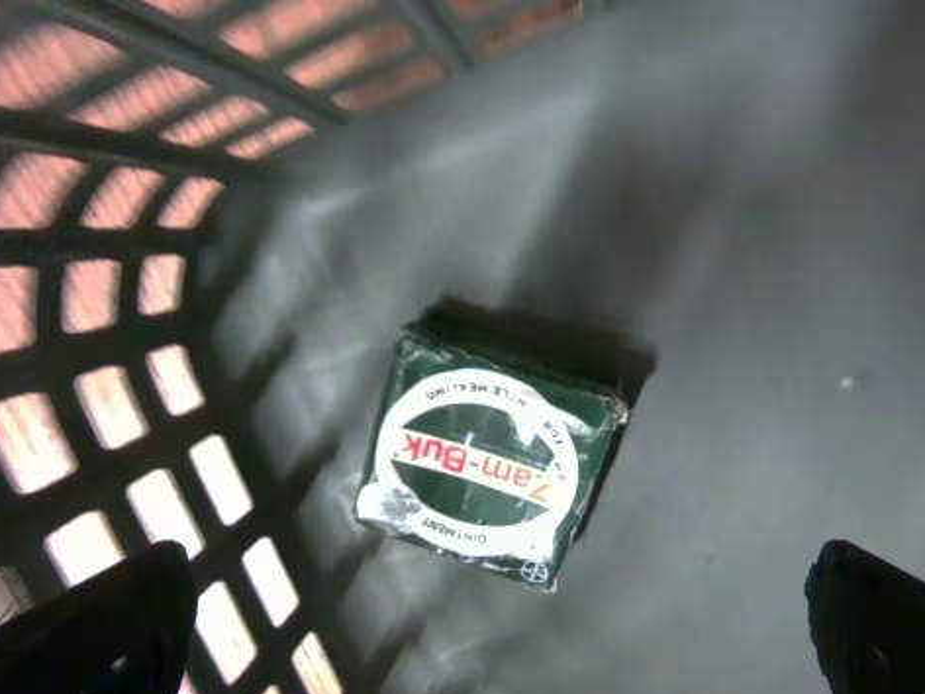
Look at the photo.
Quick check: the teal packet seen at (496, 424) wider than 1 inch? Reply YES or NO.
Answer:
YES
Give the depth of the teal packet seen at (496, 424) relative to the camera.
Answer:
That's 17.1 centimetres.
